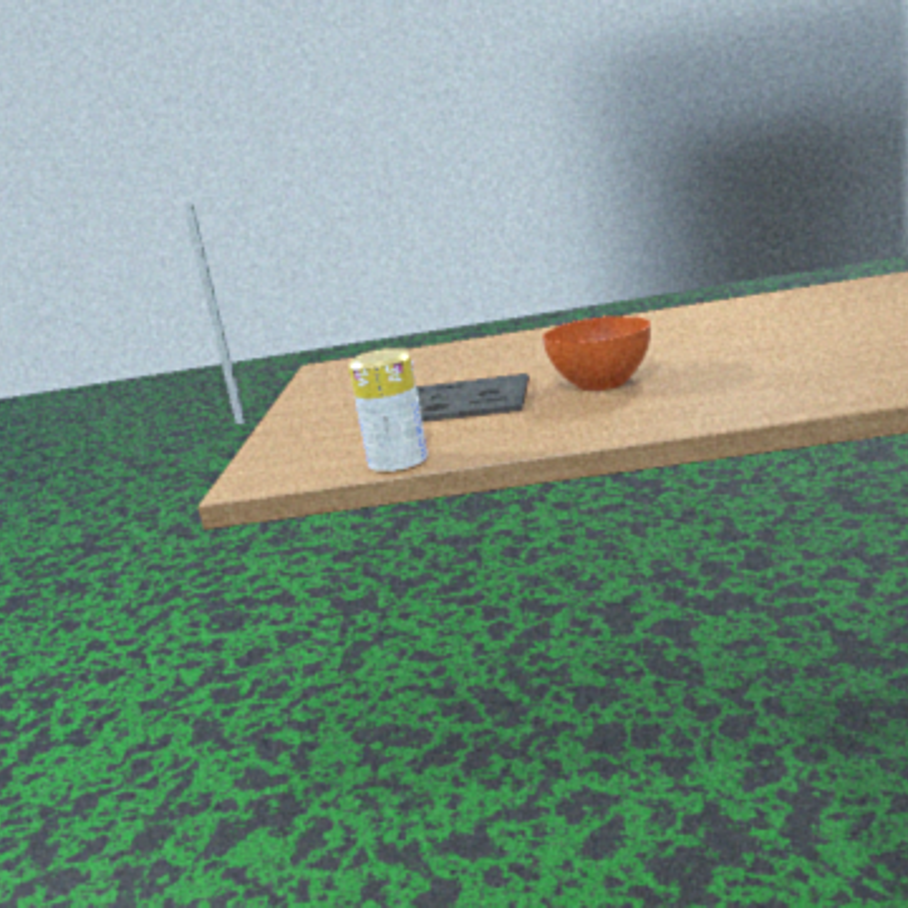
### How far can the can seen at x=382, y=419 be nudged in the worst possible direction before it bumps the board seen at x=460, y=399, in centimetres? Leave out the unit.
11

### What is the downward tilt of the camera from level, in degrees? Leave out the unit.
19

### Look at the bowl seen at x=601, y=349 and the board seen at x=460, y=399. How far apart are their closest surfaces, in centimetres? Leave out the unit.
5

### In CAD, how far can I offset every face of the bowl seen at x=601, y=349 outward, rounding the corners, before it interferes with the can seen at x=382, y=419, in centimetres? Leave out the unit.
22

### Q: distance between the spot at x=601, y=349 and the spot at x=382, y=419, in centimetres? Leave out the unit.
30

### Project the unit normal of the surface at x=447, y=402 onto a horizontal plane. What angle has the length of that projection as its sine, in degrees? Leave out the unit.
2

